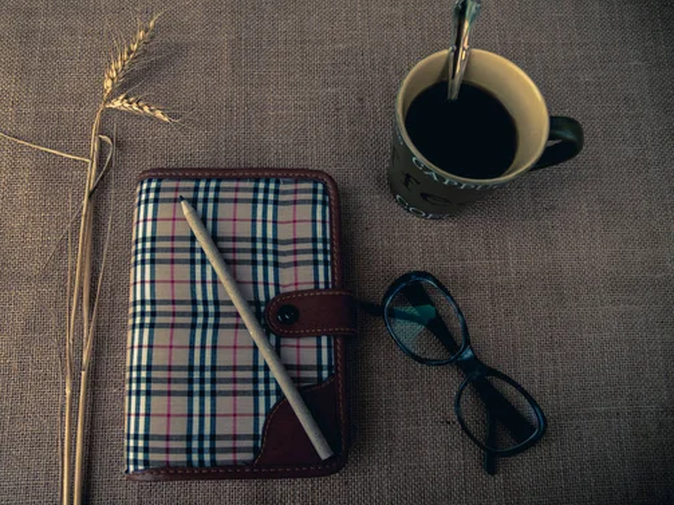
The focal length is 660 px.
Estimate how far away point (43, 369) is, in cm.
42.6
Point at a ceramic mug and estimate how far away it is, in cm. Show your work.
Position in the image: (519, 105)
Opposite edges: (387, 177), (544, 103)
Span in pixels = √((544 − 387)² + (177 − 103)²) = 174 px
Actual span ≈ 9.4 cm
Distance from the camera = focal length × actual span ÷ span in pixels = 660 × 9.4 ÷ 174 = 35.7 cm
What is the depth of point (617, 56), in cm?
46.4
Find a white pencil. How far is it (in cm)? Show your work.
Position in the image: (257, 332)
Opposite edges: (180, 198), (327, 456)
Span in pixels = √((327 − 180)² + (456 − 198)²) = 297 px
Actual span ≈ 17.1 cm
Distance from the camera = focal length × actual span ÷ span in pixels = 660 × 17.1 ÷ 297 = 38.0 cm
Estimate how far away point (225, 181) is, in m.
0.416
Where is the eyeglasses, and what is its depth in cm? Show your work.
Position in the image: (449, 343)
Opposite edges: (395, 281), (524, 450)
Span in pixels = √((524 − 395)² + (450 − 281)²) = 213 px
Actual span ≈ 13.3 cm
Distance from the camera = focal length × actual span ÷ span in pixels = 660 × 13.3 ÷ 213 = 41.2 cm
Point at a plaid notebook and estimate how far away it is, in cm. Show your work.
Position in the image: (203, 324)
Opposite edges: (178, 472), (253, 174)
Span in pixels = √((253 − 178)² + (472 − 174)²) = 307 px
Actual span ≈ 18.2 cm
Distance from the camera = focal length × actual span ÷ span in pixels = 660 × 18.2 ÷ 307 = 39.1 cm
